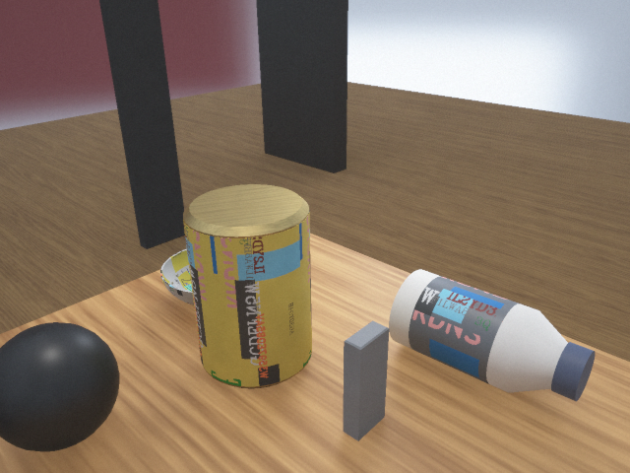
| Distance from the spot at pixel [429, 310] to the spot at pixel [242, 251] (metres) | 0.124 m |
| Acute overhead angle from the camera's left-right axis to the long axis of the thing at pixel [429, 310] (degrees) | 41 degrees |
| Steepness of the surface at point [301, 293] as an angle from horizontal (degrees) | 90 degrees |
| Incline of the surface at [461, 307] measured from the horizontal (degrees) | 30 degrees |
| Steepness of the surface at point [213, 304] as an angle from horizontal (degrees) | 90 degrees |
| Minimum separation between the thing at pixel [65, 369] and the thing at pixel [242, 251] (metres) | 0.051 m |
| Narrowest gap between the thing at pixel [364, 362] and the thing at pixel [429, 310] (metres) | 0.048 m |
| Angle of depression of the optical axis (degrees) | 25 degrees |
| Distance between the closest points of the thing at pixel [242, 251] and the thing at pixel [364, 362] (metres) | 0.050 m |
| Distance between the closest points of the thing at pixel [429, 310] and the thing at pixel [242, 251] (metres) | 0.050 m |
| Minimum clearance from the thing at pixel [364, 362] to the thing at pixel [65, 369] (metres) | 0.122 m |
